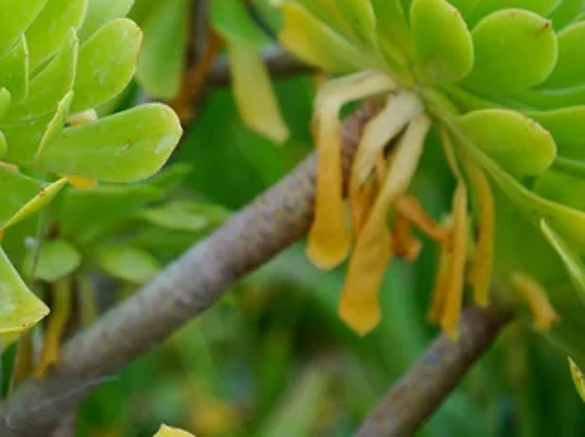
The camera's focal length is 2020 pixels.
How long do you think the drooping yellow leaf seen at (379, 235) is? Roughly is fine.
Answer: about 77 mm
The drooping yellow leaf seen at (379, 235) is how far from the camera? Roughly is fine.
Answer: about 704 mm
